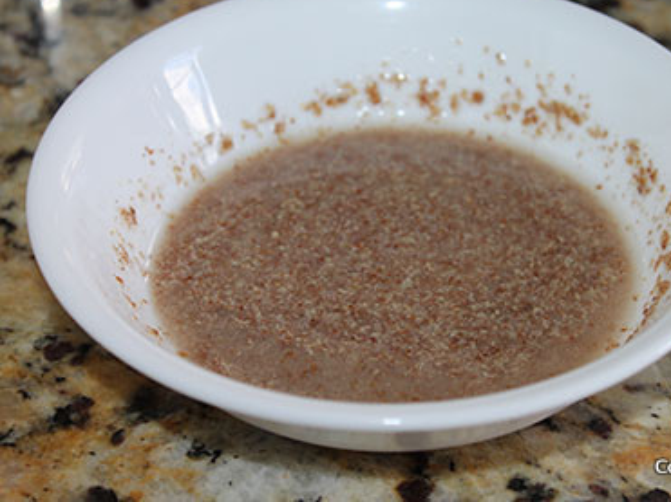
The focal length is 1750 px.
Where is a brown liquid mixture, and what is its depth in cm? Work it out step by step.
Location: (391, 268)
Edge pixels: (152, 275), (630, 268)
Size in pixels = √((630 - 152)² + (275 - 268)²) = 478 px
True size ≈ 9.1 cm
Depth = focal length · true size / size in pixels = 1750 · 9.1 / 478 = 33.3 cm
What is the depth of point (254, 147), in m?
0.37
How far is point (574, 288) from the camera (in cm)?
33.0
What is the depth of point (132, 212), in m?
0.34
